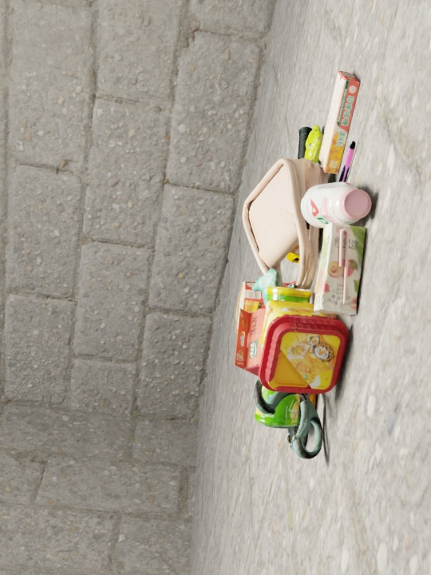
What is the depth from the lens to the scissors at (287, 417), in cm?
106.5
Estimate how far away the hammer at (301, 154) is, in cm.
148.7
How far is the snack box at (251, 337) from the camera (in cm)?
132.3
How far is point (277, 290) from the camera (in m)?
1.224
